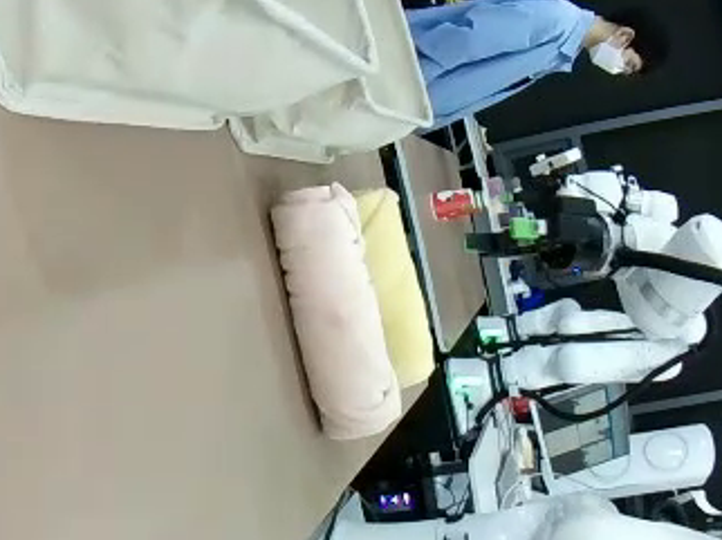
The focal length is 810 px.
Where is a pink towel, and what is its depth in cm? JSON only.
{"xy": [355, 390], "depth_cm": 67.0}
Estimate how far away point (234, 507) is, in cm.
53.3
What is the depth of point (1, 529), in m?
0.326
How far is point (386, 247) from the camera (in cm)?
82.9
